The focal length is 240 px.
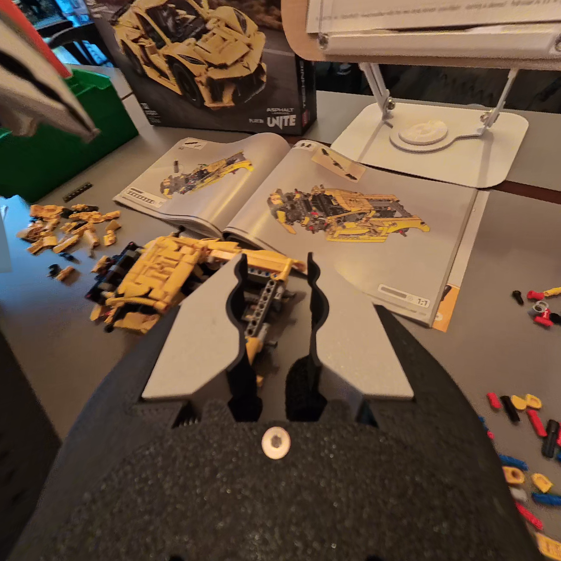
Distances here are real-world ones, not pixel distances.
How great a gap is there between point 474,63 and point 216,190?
0.952 ft

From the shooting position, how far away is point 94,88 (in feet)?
1.45

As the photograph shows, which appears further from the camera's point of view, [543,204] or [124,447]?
[543,204]

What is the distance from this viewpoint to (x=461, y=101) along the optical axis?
1477mm

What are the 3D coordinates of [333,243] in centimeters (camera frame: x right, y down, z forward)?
(6.1, -4.3, 27.3)

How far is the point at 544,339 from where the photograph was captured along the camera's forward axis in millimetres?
188

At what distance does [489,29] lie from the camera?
17.7cm

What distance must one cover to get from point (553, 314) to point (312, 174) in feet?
0.91

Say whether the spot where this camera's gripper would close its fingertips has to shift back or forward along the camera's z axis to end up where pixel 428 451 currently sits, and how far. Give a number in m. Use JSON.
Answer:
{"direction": "back", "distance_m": 0.101}

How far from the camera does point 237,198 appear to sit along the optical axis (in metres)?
0.32

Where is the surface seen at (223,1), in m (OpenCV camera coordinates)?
(-0.074, -0.364, 0.307)

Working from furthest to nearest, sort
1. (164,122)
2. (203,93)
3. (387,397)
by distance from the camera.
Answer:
1. (164,122)
2. (203,93)
3. (387,397)

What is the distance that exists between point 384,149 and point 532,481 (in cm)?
37.2

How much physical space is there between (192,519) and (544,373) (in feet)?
0.84

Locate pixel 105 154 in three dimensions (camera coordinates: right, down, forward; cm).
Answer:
(-38.0, -27.4, 51.1)

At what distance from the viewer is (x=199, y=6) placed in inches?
12.74

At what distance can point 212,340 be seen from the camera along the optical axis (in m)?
0.08

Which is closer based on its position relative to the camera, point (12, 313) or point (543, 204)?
point (543, 204)

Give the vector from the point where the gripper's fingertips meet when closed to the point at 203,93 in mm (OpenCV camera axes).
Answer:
(-138, -321, 271)

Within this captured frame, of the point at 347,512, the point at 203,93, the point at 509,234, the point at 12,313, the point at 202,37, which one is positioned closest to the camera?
the point at 347,512

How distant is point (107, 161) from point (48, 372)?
0.44 metres

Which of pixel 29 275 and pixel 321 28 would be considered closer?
pixel 321 28

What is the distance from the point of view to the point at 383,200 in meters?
0.29

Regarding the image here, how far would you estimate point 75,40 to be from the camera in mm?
796

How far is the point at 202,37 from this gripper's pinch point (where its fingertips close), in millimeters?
416

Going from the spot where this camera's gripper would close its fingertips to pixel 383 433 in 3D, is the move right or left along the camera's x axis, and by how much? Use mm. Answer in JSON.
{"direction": "right", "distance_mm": 23}

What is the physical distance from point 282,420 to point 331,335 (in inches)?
5.94
